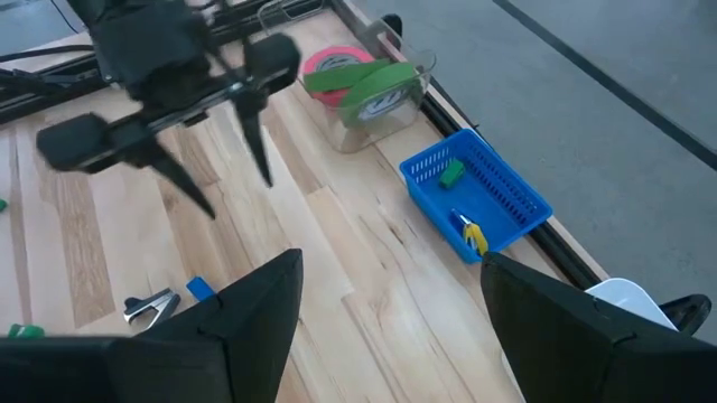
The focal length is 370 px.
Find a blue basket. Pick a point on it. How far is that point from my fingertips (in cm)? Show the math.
Where the fingertips would meet: pixel (394, 265), depth ~ 10.9 cm
Blue basket: pixel (491, 195), depth ~ 48.4 cm
Ahead = object depth - fingertip depth = 48.4 - 10.9 = 37.5 cm
Right of the fingertips ~ 16.5 cm
Down from the fingertips ~ -2.9 cm
Distance = sqrt(ahead**2 + right**2 + down**2) = sqrt(37.5**2 + 16.5**2 + (-2.9)**2) = 41.1 cm
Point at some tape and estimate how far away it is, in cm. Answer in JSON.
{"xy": [337, 56], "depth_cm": 60.0}
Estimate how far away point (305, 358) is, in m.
0.40
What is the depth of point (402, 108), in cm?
51.6
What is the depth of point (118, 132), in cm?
24.9
